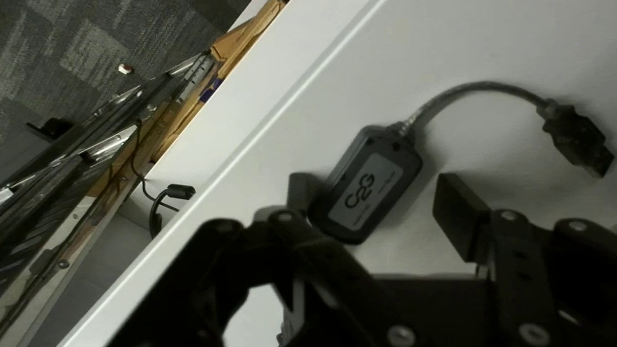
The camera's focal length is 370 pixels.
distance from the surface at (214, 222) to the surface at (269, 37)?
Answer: 0.380m
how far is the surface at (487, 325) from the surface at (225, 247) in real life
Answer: 0.068m
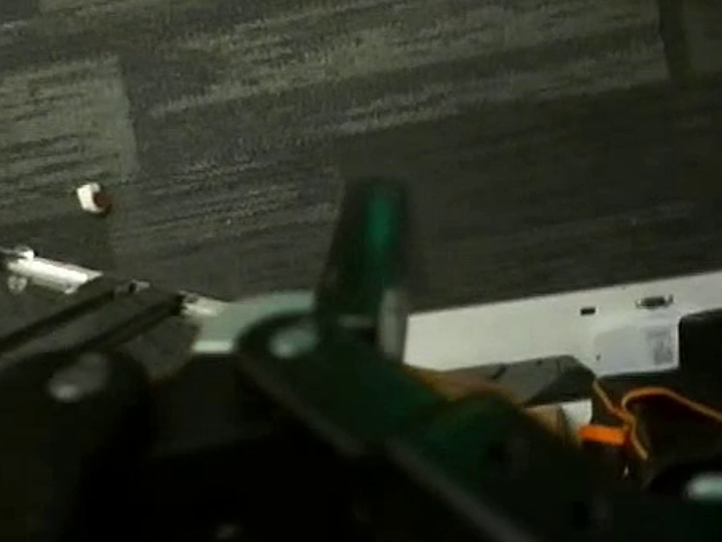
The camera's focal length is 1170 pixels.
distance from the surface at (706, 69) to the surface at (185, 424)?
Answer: 1.616m
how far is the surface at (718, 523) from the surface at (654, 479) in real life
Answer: 0.767m
